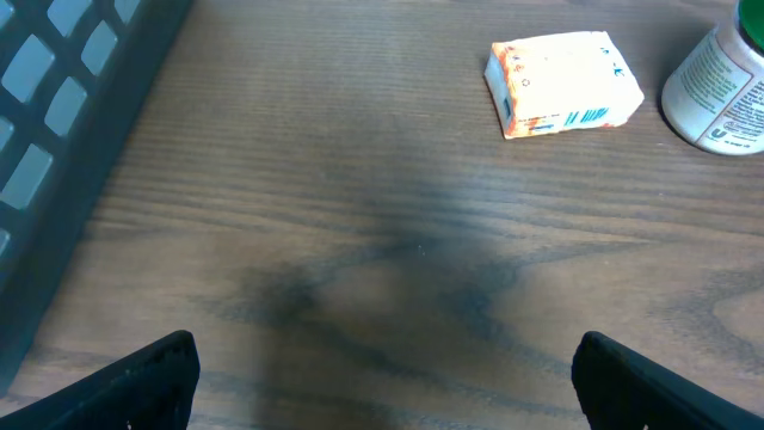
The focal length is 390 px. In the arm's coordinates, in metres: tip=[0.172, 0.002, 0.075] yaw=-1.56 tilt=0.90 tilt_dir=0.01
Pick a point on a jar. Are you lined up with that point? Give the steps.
Jar: pixel (712, 99)
Spot straight below the gripper: (381, 373)
Error right in the picture ≈ 0.175 m
Error up in the picture ≈ 0.135 m
Picture right, in the arm's axes = (cos(yaw), sin(yaw)) = (cos(-1.56), sin(-1.56)) = (0.011, -1.000)
Picture up, in the arm's axes = (-sin(yaw), cos(yaw)) = (1.000, 0.011)
Move = error right × picture right + error up × picture up = 0.175 × (0.011, -1.000) + 0.135 × (1.000, 0.011) = (0.137, -0.174) m
New position = tip + move = (0.172, 0.002) + (0.137, -0.174) = (0.309, -0.172) m
Length of the move = √(0.137² + (-0.174)²) = 0.221 m
Lined up (within 0.02 m)? 0.221 ≥ 0.02, so no
